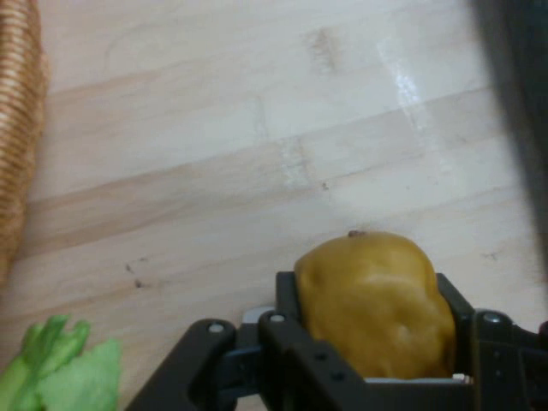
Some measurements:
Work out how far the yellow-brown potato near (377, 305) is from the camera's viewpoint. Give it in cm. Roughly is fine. 15 centimetres
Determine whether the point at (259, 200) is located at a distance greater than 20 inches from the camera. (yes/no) no
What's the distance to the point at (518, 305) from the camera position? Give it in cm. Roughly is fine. 23 centimetres
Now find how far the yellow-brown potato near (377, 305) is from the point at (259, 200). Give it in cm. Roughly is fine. 10 centimetres
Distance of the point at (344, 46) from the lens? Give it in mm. 249 millimetres
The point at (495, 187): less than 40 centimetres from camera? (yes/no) yes
